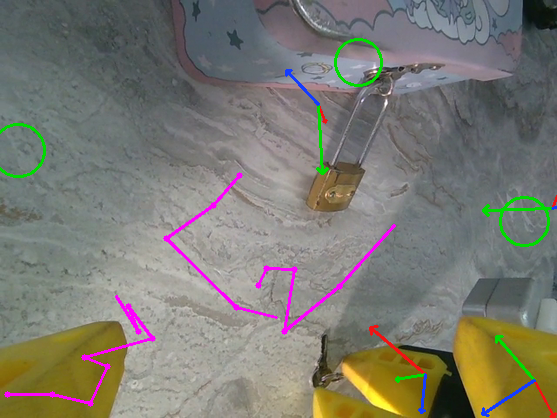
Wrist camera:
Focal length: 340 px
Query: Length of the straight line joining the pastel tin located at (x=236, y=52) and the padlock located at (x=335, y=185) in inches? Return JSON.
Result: {"estimate_in": 3}
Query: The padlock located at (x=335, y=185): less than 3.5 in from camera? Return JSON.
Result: {"estimate": false}
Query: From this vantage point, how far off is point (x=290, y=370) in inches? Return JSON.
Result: {"estimate_in": 8}
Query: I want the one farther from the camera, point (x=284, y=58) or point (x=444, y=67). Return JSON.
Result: {"estimate": "point (x=444, y=67)"}
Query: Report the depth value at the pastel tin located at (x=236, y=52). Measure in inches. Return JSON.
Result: {"estimate_in": 5}
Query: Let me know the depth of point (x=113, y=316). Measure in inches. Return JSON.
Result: {"estimate_in": 5}
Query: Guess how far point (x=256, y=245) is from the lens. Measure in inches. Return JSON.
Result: {"estimate_in": 7}
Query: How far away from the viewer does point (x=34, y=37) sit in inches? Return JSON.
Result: {"estimate_in": 4}
